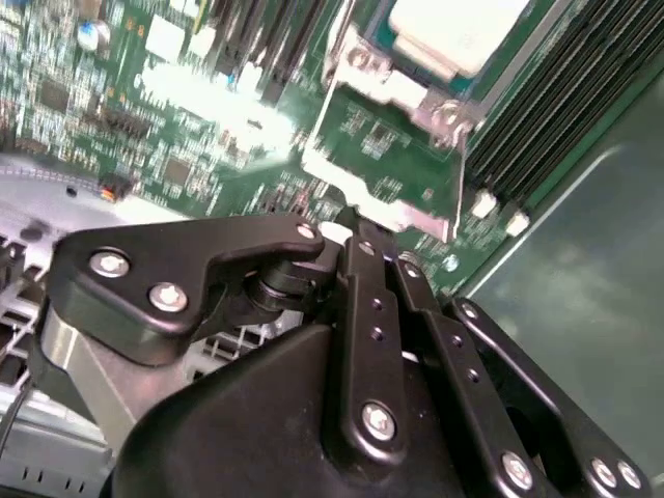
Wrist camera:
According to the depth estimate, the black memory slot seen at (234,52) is 15 cm from the camera.
